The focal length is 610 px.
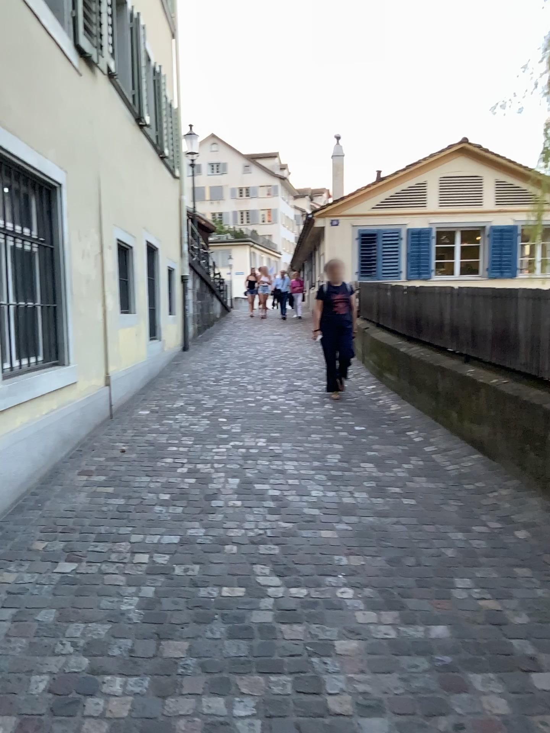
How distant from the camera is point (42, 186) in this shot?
449 cm

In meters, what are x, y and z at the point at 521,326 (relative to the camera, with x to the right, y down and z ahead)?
(1.74, -0.23, 4.30)

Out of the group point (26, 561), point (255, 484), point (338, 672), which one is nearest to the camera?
point (338, 672)

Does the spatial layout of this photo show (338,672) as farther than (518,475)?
No

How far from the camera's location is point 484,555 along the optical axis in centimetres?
310

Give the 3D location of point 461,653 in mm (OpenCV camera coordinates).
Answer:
(705, 1107, 2295)

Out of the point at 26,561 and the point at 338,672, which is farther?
the point at 26,561

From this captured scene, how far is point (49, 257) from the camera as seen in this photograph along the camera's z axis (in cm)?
456

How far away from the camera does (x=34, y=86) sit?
4258mm

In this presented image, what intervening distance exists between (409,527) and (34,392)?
8.41 ft

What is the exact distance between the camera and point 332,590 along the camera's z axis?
8.92 ft

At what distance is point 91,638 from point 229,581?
669mm

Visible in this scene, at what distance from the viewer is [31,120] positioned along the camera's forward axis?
4.18 m

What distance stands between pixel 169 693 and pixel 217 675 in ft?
0.60

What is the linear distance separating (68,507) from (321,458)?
6.31 feet

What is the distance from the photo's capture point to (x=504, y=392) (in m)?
4.28

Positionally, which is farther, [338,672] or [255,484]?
[255,484]

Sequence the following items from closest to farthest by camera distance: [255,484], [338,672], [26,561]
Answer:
[338,672], [26,561], [255,484]

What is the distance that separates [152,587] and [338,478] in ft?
6.04

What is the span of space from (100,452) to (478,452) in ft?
9.46

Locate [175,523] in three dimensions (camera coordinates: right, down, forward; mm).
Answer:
(-545, 911, 3357)

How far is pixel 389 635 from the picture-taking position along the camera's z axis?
239 cm

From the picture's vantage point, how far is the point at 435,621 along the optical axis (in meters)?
2.50
